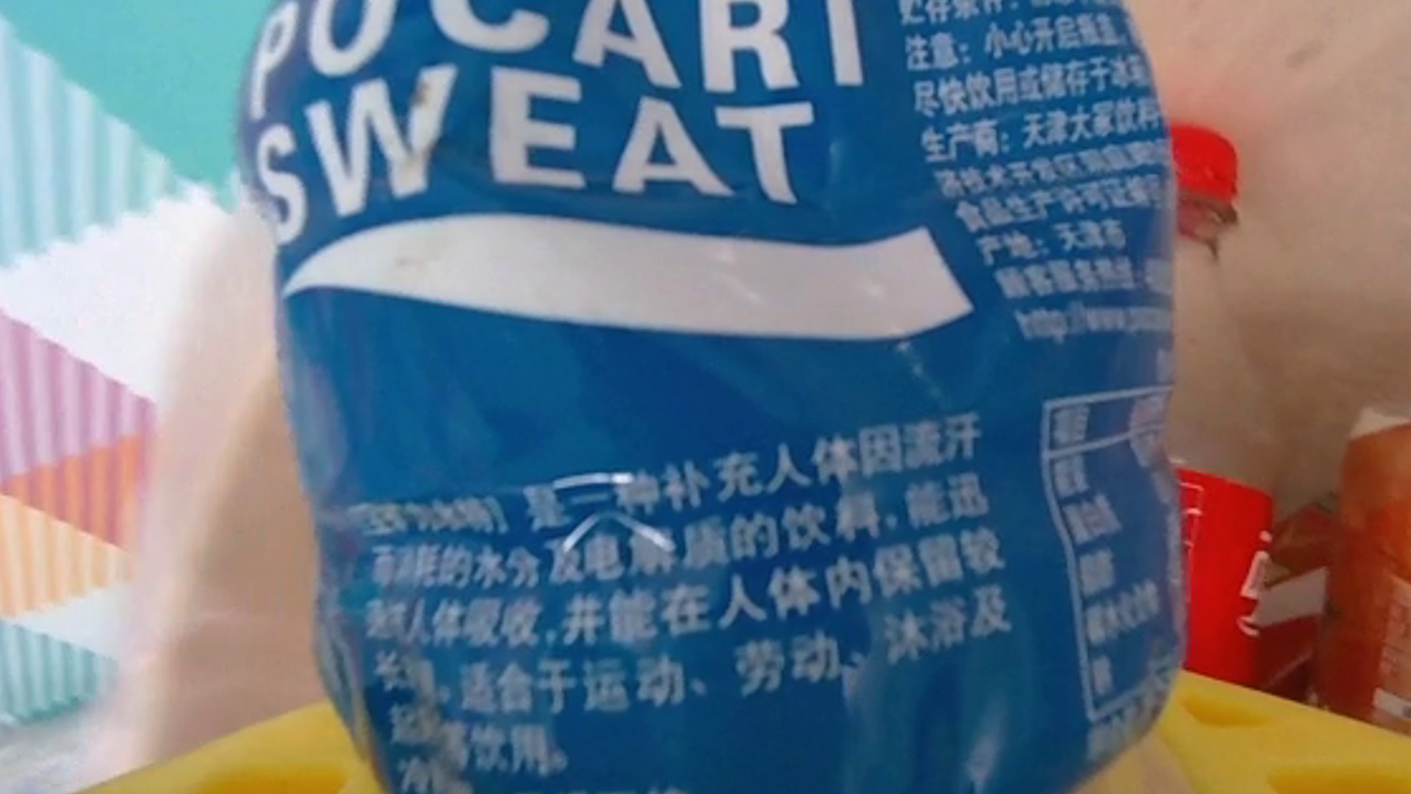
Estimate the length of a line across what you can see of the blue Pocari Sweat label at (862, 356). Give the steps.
True span ≈ 5.8 cm
Endpoints: (296, 447), (1170, 307)
Span in pixels = √((1170 - 296)² + (447 - 307)²) = 885 px
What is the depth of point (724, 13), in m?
0.06
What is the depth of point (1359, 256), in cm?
23.4
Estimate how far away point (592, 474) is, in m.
0.05
